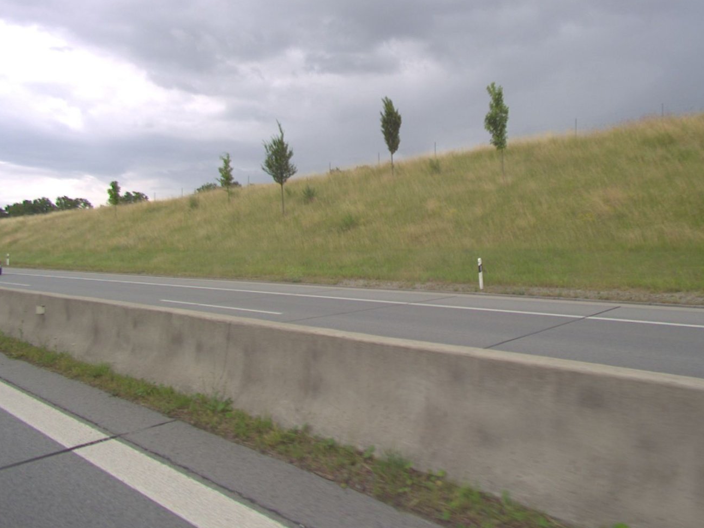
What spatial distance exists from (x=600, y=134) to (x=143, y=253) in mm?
33733

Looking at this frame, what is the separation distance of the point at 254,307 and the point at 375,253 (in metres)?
12.0

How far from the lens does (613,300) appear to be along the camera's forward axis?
15.7 metres

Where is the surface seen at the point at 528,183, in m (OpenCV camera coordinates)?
(9.75, -4.35, 29.49)

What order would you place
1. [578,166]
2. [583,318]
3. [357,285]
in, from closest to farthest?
[583,318] → [357,285] → [578,166]

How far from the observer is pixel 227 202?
51.7 metres

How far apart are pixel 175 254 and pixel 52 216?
147ft

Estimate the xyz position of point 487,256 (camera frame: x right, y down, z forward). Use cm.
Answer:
(553, -32, 2202)

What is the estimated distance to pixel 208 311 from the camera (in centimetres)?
1499

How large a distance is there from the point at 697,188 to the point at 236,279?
22.0 m

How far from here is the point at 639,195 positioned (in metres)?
22.6

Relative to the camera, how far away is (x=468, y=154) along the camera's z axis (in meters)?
38.3

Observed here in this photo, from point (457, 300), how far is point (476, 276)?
4.23 meters

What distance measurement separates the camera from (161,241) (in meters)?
44.1

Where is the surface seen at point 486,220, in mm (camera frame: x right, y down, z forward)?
(6513, -2046, 25998)

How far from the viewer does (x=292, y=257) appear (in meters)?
30.4

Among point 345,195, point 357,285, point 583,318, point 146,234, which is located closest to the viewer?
point 583,318

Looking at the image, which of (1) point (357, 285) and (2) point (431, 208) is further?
(2) point (431, 208)

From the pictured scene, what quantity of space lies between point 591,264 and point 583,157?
541 inches

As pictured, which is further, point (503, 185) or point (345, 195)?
point (345, 195)

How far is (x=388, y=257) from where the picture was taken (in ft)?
84.1

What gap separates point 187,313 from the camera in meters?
14.4
